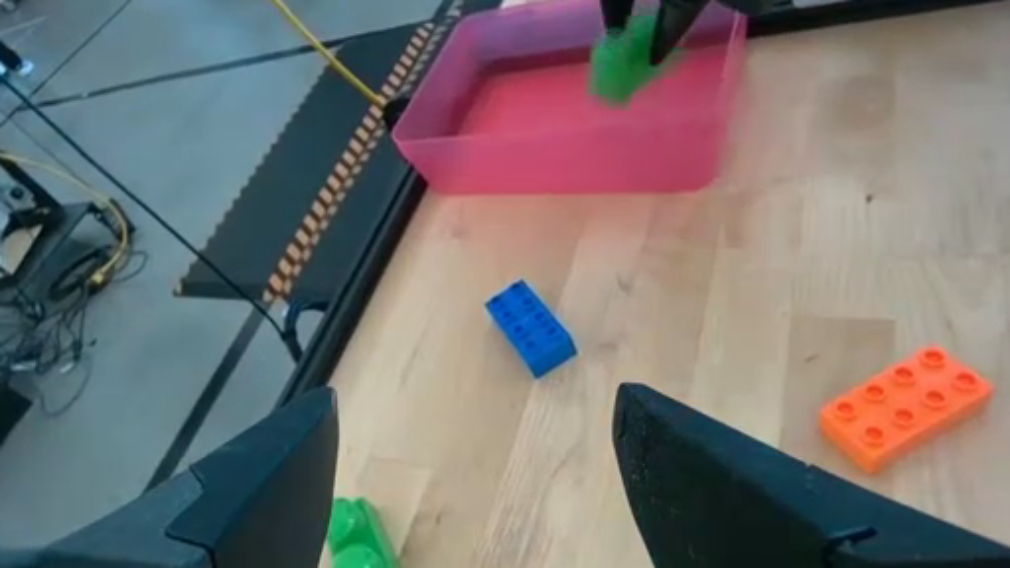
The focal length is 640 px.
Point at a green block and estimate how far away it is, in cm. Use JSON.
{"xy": [626, 60], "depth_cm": 42.0}
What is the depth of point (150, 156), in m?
3.07
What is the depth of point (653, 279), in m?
0.42
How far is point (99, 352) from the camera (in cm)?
222.9
